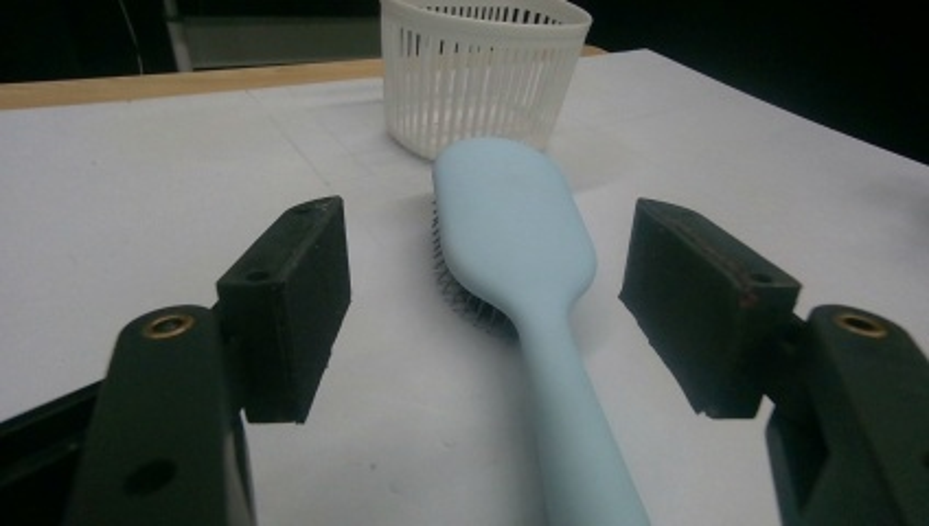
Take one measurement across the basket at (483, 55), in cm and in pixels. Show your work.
Actual span ≈ 12.2 cm
Edges: (384, 79), (568, 79)
Apparent span = 568 − 384 = 184 px
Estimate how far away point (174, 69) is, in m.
1.392
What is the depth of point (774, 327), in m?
0.077
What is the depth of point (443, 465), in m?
0.164
